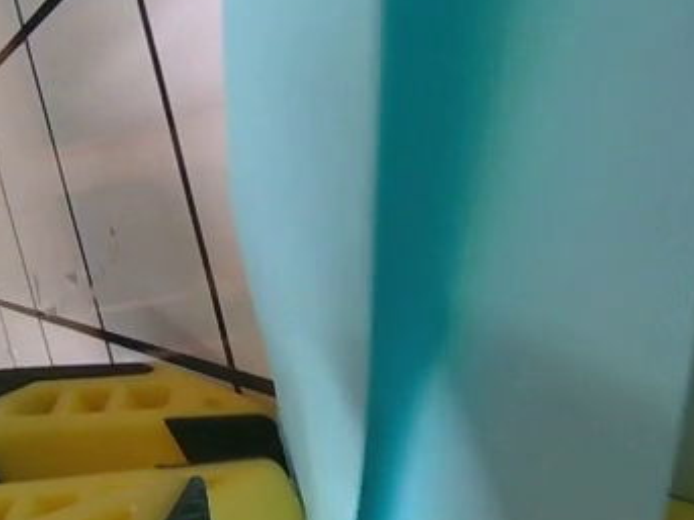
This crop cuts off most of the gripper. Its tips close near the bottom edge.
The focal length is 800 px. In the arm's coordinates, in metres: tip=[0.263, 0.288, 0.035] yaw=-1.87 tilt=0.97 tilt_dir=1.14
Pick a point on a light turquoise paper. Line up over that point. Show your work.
Light turquoise paper: pixel (480, 128)
Where the gripper would land: (511, 441)
Offset right in the picture ≈ 0.004 m
Offset up in the picture ≈ 0.044 m
Picture right, in the arm's axes = (cos(yaw), sin(yaw)) = (cos(-1.87), sin(-1.87)) = (-0.295, -0.956)
Picture up, in the arm's axes = (-sin(yaw), cos(yaw)) = (0.956, -0.295)
Move = offset right × picture right + offset up × picture up = 0.004 × (-0.295, -0.956) + 0.044 × (0.956, -0.295) = (0.041, -0.017) m
Goal = tip + move = (0.263, 0.288) + (0.041, -0.017) = (0.304, 0.271) m
Distance to move = √(0.041² + (-0.017)²) = 0.044 m
Lined up already (within 0.02 m)? 0.044 ≥ 0.02, so no
